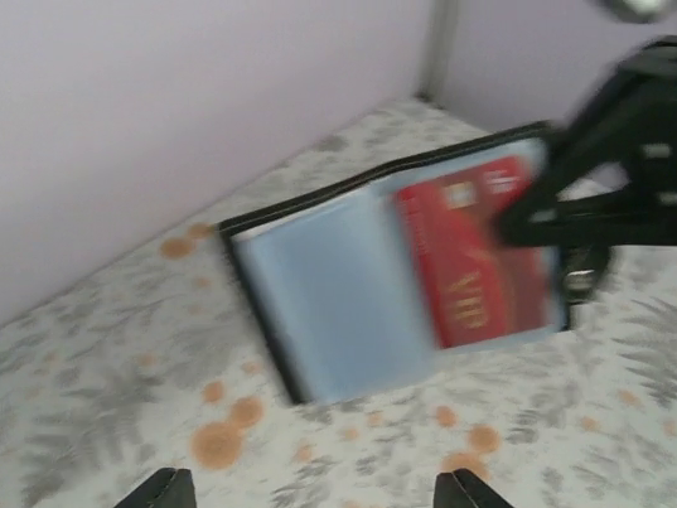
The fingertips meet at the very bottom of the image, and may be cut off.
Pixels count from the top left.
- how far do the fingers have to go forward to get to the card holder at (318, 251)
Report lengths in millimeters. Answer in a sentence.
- In the gripper's forward direction, the gap from the tips to the card holder at (318, 251) measures 162 mm.
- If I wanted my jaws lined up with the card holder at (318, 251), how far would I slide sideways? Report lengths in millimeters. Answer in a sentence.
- I need to move sideways to line up with the card holder at (318, 251), and the move is 1 mm right.
